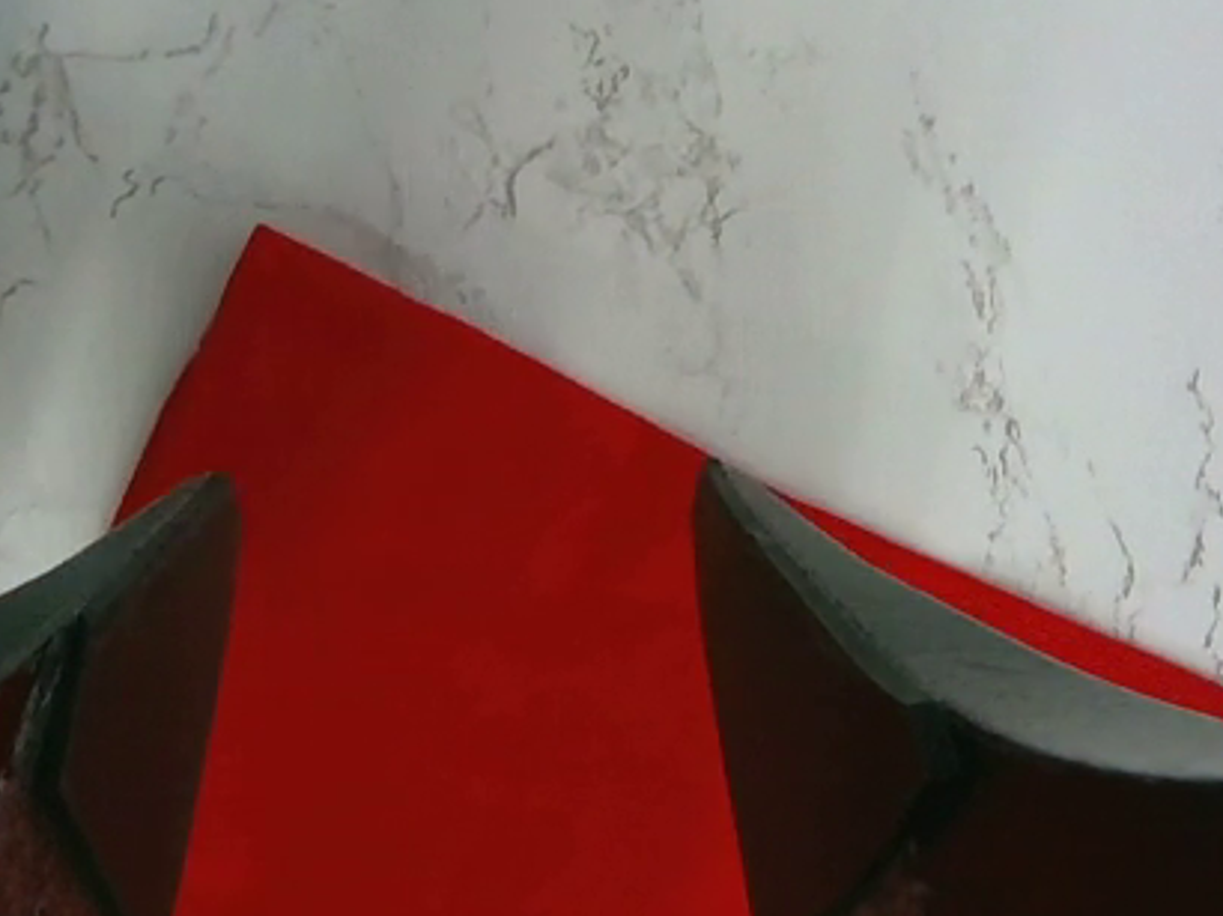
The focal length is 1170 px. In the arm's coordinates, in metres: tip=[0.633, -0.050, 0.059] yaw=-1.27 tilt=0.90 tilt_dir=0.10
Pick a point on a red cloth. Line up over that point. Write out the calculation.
Red cloth: pixel (466, 836)
Where the gripper would land: (406, 473)
Gap right in the picture: about 0.010 m
Gap up in the picture: about -0.060 m
Picture right, in the arm's axes = (cos(yaw), sin(yaw)) = (cos(-1.27), sin(-1.27)) = (0.296, -0.955)
Picture up, in the arm's axes = (-sin(yaw), cos(yaw)) = (0.955, 0.296)
Move = gap right * picture right + gap up * picture up = 0.010 * (0.296, -0.955) + (-0.060) * (0.955, 0.296) = (-0.054, -0.027) m
New position = tip + move = (0.633, -0.050) + (-0.054, -0.027) = (0.579, -0.077) m
Distance to move = sqrt((-0.054)^2 + (-0.027)^2) = 0.060 m
Lined up before the move (within 0.02 m)? 0.060 >= 0.02, so no
